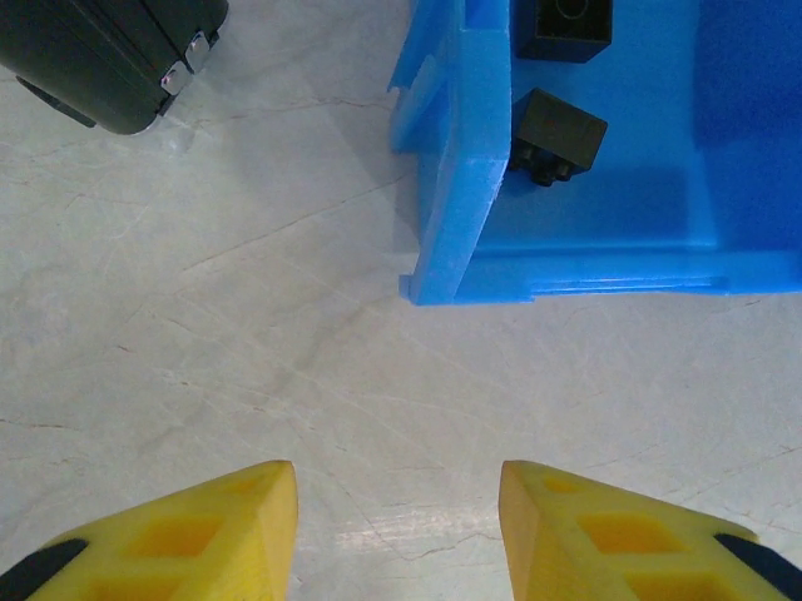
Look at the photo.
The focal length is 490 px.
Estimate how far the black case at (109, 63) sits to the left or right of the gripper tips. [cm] Just about 7.8 centimetres left.
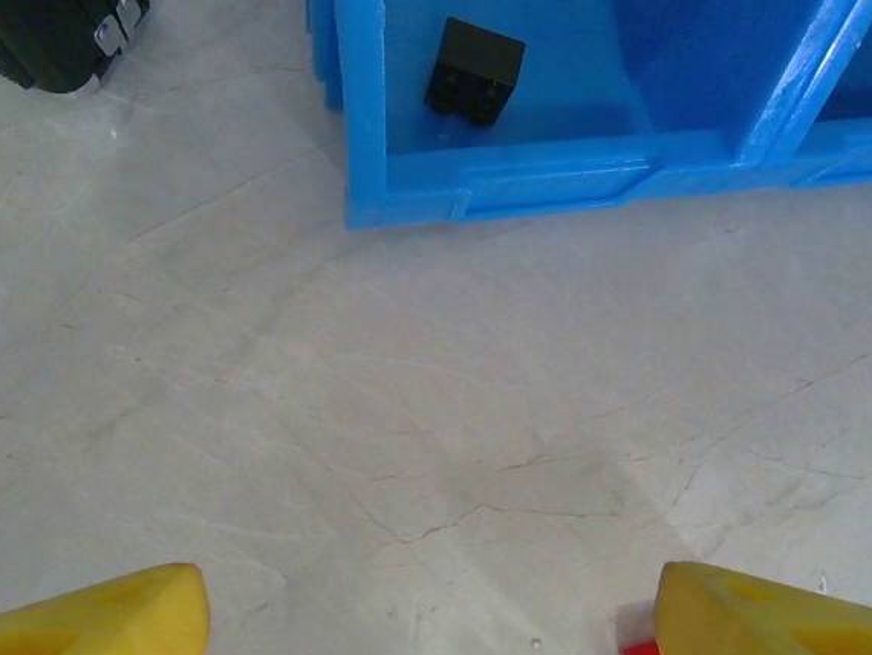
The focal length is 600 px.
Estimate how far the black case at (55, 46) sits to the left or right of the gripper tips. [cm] Just about 12.1 centimetres left.
